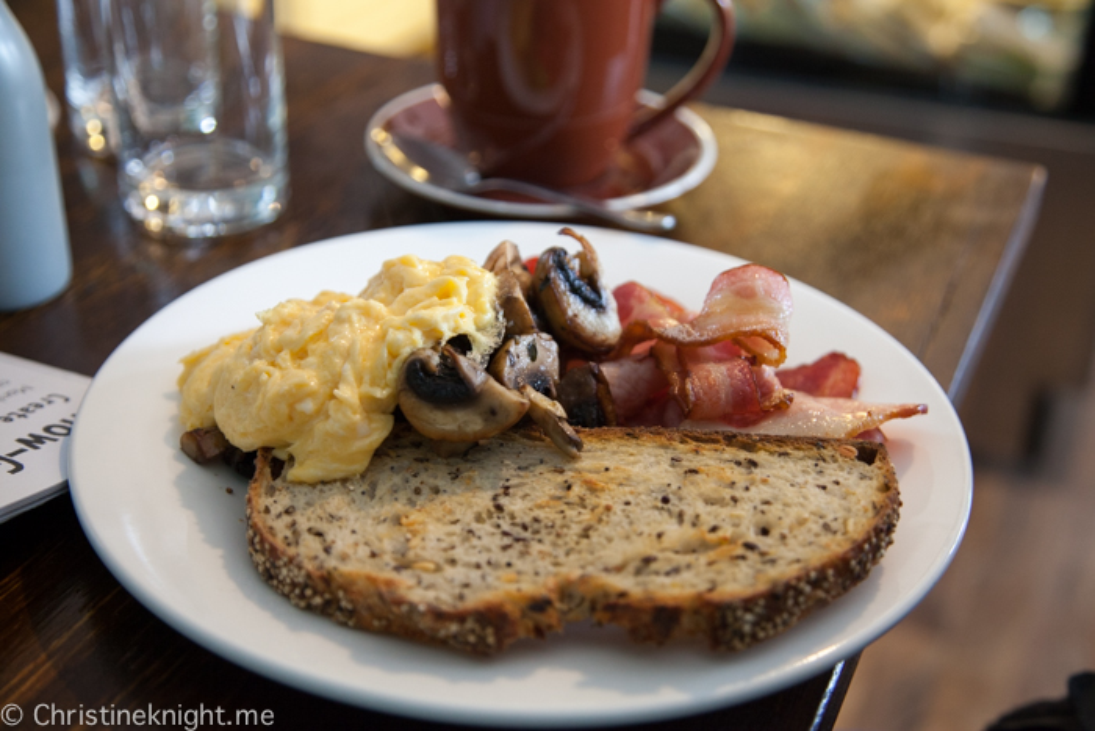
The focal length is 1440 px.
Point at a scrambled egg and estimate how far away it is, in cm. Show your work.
Position in the image: (335, 365)
Edge pixels: (185, 428), (495, 280)
Size in pixels = √((495 - 185)² + (428 - 280)²) = 344 px
Real size ≈ 9.7 cm
Distance = focal length × real size / size in pixels = 1440 × 9.7 / 344 = 40.6 cm
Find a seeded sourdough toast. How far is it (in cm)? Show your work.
Position in the image: (581, 537)
Edge pixels: (252, 547), (895, 523)
Size in pixels = √((895 - 252)² + (547 - 523)²) = 643 px
Real size ≈ 17.4 cm
Distance = focal length × real size / size in pixels = 1440 × 17.4 / 643 = 39.0 cm
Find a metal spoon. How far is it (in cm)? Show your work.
Position in the image: (473, 180)
Edge pixels: (373, 136), (676, 224)
Size in pixels = √((676 - 373)² + (224 - 136)²) = 316 px
Real size ≈ 13.3 cm
Distance = focal length × real size / size in pixels = 1440 × 13.3 / 316 = 60.6 cm
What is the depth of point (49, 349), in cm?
49.4
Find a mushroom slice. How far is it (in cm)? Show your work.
Position in the image: (455, 398)
Edge pixels: (399, 378), (518, 420)
Size in pixels = √((518 - 399)² + (420 - 378)²) = 126 px
Real size ≈ 3.5 cm
Distance = focal length × real size / size in pixels = 1440 × 3.5 / 126 = 40.0 cm
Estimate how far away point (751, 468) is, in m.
0.41
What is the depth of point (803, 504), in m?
0.40
